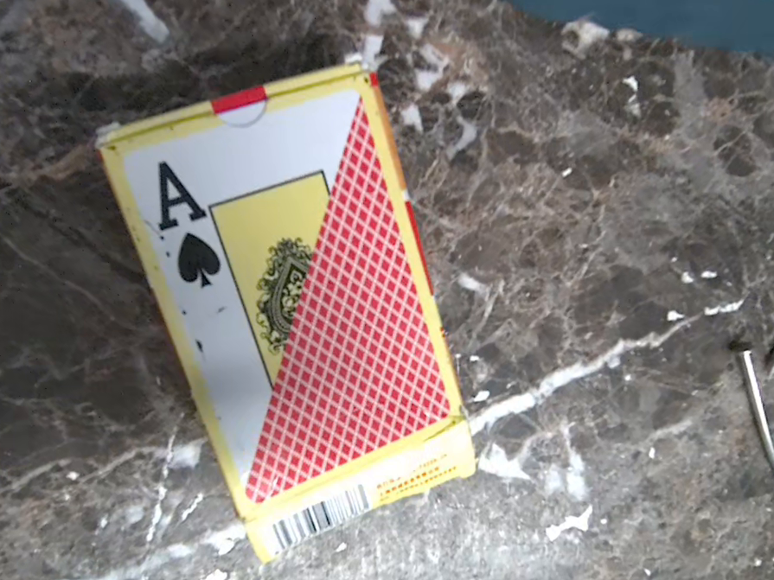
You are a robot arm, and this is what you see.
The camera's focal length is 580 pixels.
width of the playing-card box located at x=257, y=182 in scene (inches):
2.5
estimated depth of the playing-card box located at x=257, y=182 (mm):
138
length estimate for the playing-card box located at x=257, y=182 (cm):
10.2
